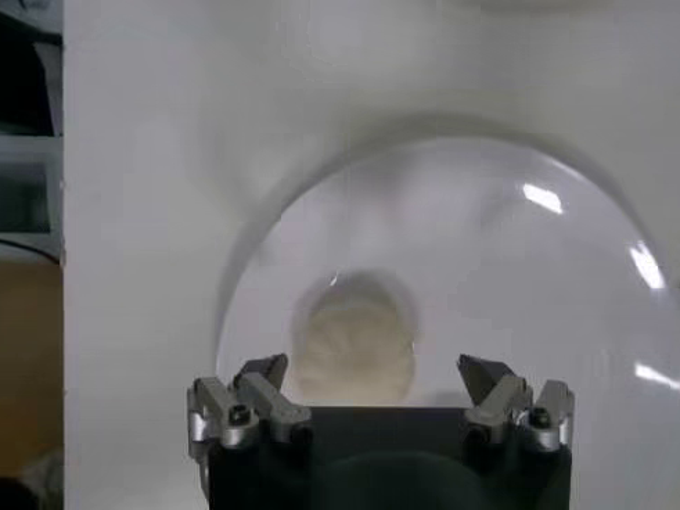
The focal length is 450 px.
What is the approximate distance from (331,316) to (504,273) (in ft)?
0.41

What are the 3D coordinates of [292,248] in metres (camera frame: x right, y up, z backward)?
(-0.030, 0.004, -0.297)

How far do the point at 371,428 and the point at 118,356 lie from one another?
0.733 feet

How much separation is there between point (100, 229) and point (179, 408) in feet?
0.43

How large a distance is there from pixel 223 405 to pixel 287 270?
0.500 ft

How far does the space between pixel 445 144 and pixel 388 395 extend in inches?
6.73

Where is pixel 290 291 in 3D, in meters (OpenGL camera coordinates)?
(-0.033, -0.024, -0.301)

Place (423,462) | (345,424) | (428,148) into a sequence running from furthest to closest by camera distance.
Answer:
(428,148)
(345,424)
(423,462)

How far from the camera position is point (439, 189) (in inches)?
11.91

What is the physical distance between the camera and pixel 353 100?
0.31 meters

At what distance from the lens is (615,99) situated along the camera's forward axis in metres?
0.32

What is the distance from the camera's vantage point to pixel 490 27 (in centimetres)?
31.5

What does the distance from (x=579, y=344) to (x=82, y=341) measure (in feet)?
1.13

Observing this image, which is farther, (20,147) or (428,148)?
(20,147)

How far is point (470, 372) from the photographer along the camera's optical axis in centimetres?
20.7

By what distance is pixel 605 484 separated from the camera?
319 millimetres

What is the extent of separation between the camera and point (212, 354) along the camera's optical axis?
311mm

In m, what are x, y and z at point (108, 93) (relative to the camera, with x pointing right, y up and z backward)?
(-0.155, 0.108, -0.307)

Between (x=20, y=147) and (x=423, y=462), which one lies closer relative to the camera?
(x=423, y=462)

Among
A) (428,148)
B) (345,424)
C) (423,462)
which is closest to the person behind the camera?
(423,462)

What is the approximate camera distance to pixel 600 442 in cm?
32.0

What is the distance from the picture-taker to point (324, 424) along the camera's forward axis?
0.16m
